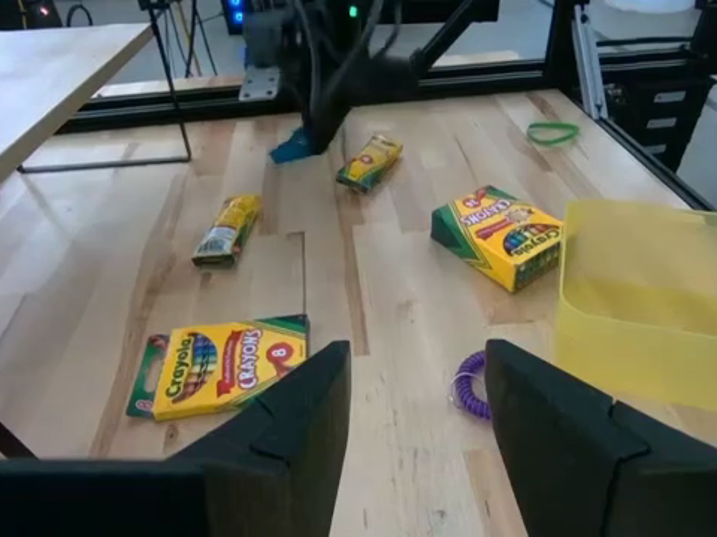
[request] how far forward along the gripper's pointing direction is the smooth translucent yellow plastic bin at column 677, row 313 relative to the finger tips
[reply] 228 mm
[request] Sideways distance, fingertips to the smooth translucent yellow plastic bin?
[reply] Right: 211 mm
